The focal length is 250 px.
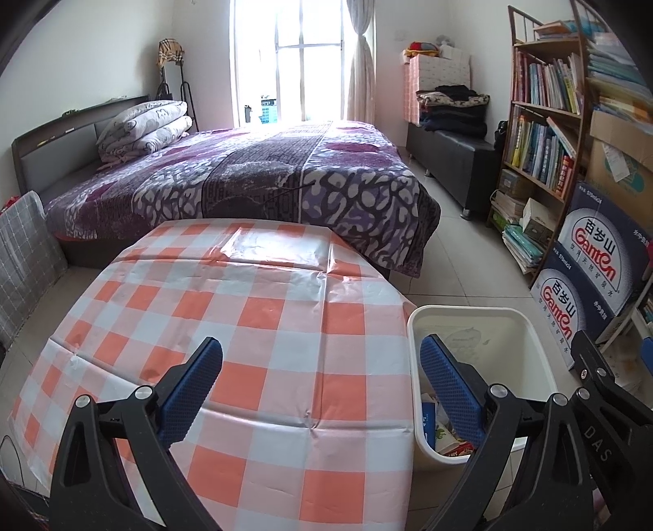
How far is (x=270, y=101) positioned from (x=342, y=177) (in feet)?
8.08

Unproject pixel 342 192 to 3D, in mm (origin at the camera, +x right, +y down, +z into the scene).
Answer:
(45, -175, 543)

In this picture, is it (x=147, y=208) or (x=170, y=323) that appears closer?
(x=170, y=323)

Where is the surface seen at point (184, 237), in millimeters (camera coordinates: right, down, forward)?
(-301, -72, 490)

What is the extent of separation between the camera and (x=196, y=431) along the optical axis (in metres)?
0.20

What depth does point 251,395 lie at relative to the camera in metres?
0.24

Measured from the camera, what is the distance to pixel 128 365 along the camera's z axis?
250mm

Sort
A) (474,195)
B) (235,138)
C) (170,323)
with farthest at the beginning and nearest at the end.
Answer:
(235,138), (474,195), (170,323)

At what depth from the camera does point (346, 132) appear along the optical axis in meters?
1.05

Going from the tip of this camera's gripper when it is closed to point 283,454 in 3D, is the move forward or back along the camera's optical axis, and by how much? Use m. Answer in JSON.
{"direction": "forward", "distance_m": 0.060}

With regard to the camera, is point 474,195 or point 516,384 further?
point 474,195

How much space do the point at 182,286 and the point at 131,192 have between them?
0.52 meters

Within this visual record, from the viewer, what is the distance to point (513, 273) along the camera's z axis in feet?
2.62

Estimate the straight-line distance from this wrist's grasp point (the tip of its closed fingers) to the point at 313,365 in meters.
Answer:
0.16

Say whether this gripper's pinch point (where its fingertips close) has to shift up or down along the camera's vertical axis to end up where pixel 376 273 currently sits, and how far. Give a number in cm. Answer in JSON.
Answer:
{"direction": "up", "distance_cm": 2.9}

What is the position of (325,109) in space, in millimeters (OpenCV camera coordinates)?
(37, -1643, 2189)

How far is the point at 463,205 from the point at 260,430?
4.228 feet

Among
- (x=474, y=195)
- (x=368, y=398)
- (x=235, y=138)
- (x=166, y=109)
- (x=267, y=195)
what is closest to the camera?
(x=368, y=398)

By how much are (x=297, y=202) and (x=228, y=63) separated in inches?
98.37

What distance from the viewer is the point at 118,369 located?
24.2 cm

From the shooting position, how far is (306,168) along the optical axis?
1.856ft

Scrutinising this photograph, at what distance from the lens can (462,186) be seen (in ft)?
3.60

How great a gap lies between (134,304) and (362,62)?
8.233ft

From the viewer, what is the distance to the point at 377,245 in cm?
55.6

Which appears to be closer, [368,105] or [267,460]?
[267,460]

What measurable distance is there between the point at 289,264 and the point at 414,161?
208.1 cm

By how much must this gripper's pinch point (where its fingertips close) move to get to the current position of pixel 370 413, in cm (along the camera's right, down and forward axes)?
(5.0, 11.2, 9.4)
